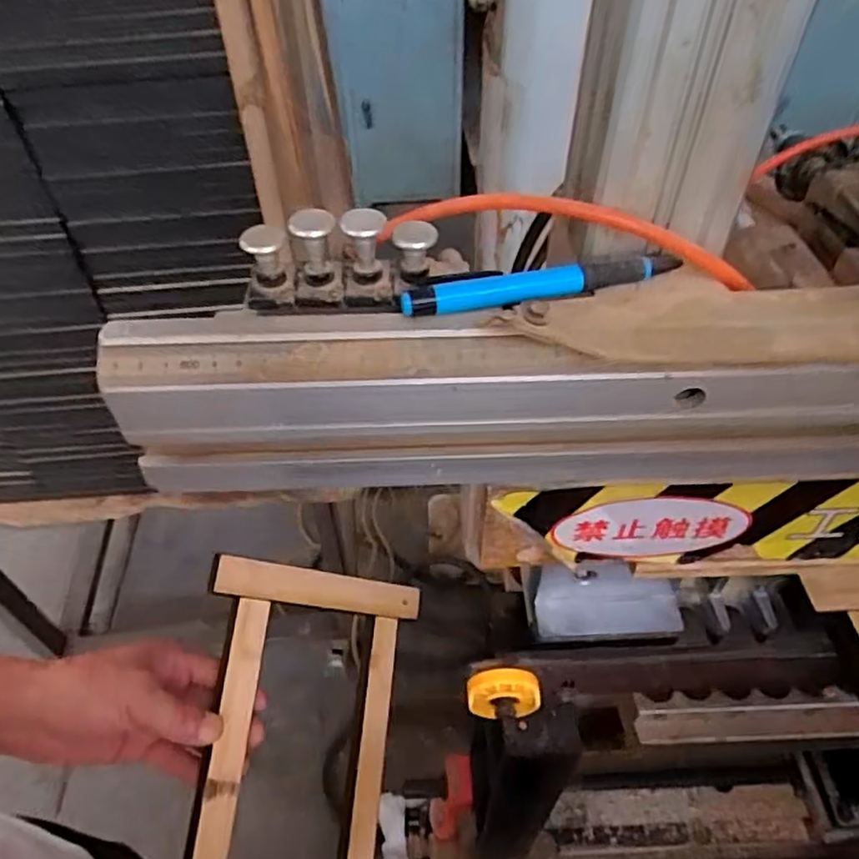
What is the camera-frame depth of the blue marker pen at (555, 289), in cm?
28.2
